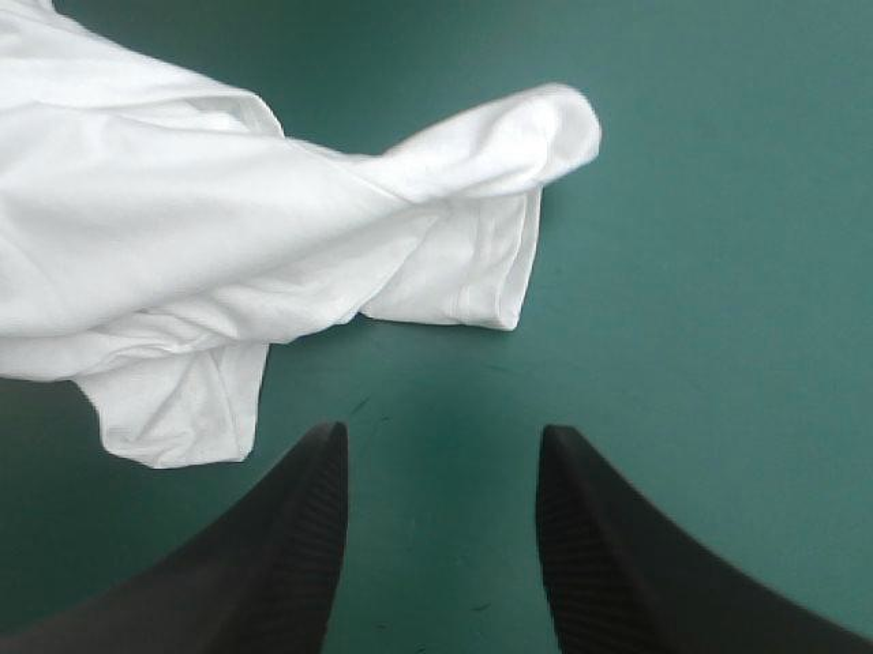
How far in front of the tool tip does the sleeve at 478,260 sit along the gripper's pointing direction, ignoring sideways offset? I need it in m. 0.197 meters.
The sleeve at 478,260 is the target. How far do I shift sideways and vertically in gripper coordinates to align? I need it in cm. Right by 1.8 centimeters, then down by 2.3 centimeters.
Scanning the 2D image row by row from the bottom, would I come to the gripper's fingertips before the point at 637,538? No.
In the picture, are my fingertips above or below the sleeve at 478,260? Below.
